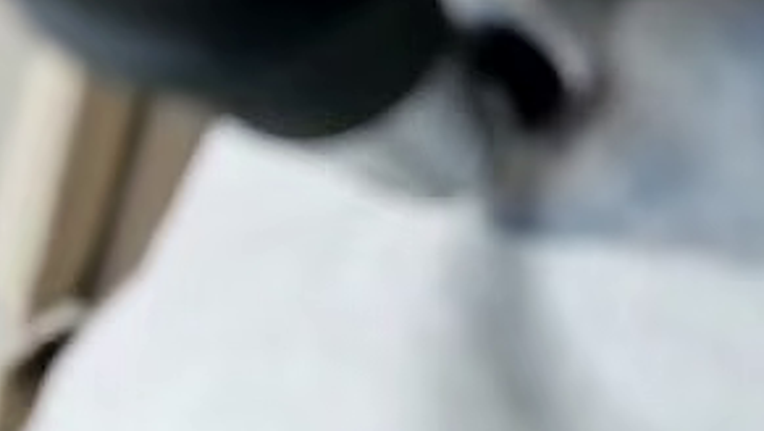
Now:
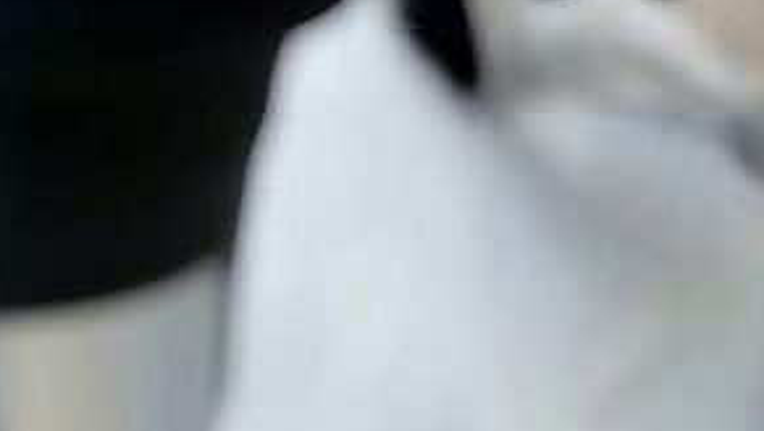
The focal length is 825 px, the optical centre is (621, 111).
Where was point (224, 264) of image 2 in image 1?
on the gripper
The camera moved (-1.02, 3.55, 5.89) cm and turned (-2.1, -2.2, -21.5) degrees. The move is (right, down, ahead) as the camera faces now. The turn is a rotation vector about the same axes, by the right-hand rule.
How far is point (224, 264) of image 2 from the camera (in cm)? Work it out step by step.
Same point in image 1: it moves with the camera, so can't triangulate
Estimated depth ≈ 6.6 cm
